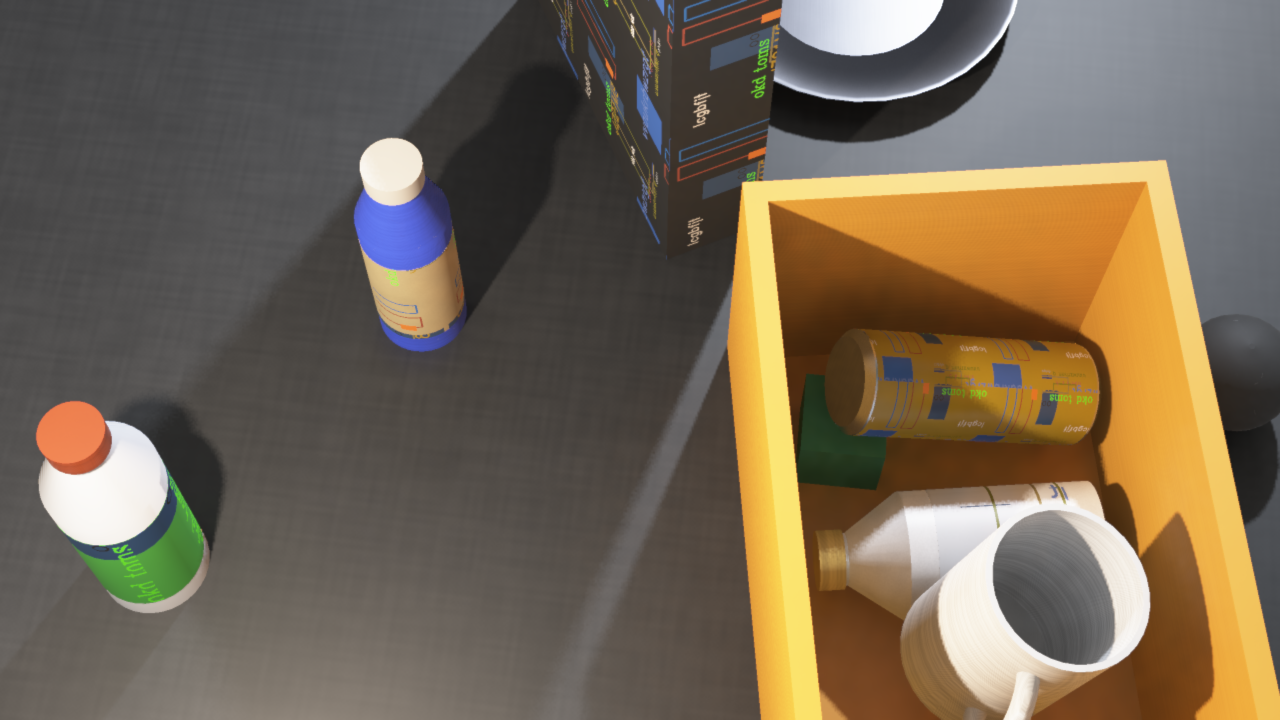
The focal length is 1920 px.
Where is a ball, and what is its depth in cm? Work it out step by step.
Location: (1244, 369)
Opposite edges: (1237, 314), (1260, 425)
Apparent span = √((1260 - 1237)² + (425 - 314)²) = 113 px
True span ≈ 5.9 cm
Distance from the camera = focal length × true span / apparent span = 1920 × 5.9 / 113 = 100.2 cm
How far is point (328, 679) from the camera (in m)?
0.968
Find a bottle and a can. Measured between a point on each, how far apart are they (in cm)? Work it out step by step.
Bottle: pixel (120, 508), depth ≈ 87.6 cm
Can: pixel (961, 388), depth ≈ 94.5 cm
Difference in the image plane ≈ 39.9 cm
Depth difference = 94.5 - 87.6 = 6.9 cm
Straight-line distance = √(difference in the image plane² + depth difference²) = √(39.9² + 6.9²) = 40.5 cm
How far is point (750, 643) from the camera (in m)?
0.977
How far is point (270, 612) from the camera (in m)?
0.984
